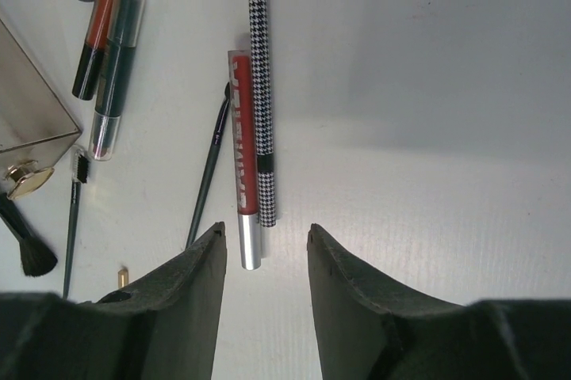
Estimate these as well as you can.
* **depth of the houndstooth pencil:** 6.8 inches
* **TCP to the red-and-silver tube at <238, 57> along tool axis:** 3.4 inches
* **the thin black brush at <81, 162> left-right relation to gripper:** left
* **the red-and-silver tube side-to-side offset from the gripper axis:** 0.6 inches left
